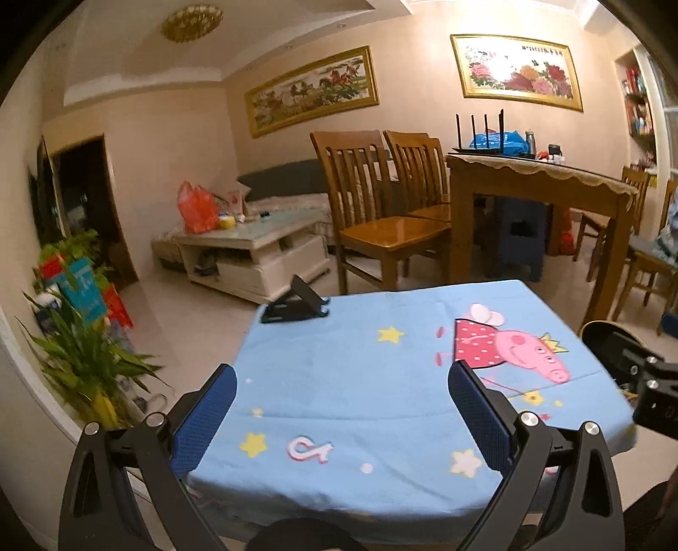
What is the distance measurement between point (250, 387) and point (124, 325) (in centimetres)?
186.6

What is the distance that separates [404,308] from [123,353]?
26.09 inches

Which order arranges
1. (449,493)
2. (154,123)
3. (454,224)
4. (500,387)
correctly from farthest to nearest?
(154,123) > (454,224) > (500,387) > (449,493)

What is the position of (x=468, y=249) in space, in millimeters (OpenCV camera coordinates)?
(516, -176, 957)

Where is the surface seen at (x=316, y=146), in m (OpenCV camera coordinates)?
(-0.115, -0.684, 1.071)

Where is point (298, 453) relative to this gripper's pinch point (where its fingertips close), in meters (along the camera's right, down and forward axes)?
(-0.051, 0.157, 0.136)

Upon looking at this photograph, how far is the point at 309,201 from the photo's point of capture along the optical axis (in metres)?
2.318

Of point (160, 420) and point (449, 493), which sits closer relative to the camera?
point (160, 420)

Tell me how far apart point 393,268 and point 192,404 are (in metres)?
0.932

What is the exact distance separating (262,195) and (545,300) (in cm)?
317.3

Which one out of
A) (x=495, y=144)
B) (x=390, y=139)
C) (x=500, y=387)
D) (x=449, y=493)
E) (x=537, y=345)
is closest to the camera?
(x=449, y=493)

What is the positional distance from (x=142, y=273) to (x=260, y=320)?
304.8 centimetres

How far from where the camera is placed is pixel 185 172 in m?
2.743

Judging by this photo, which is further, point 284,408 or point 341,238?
point 341,238

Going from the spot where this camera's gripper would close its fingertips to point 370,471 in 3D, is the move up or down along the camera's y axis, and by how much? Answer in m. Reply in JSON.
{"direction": "down", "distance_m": 0.162}

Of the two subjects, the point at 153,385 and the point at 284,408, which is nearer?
the point at 284,408

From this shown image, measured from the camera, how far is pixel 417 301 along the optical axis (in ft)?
1.706

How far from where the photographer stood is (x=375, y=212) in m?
1.352

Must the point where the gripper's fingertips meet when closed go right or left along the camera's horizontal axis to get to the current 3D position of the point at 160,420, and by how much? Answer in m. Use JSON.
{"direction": "left", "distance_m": 0.058}

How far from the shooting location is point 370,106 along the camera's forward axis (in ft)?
6.983

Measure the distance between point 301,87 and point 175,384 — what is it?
316.0 centimetres

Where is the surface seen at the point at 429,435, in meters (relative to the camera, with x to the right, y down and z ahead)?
(0.106, 0.169, 0.264)

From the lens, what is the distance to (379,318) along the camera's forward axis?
0.493 m

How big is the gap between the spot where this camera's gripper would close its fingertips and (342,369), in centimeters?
27.2

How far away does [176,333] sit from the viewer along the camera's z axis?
1.397 metres

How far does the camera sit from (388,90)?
6.384ft

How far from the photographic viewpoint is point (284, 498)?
0.215 m
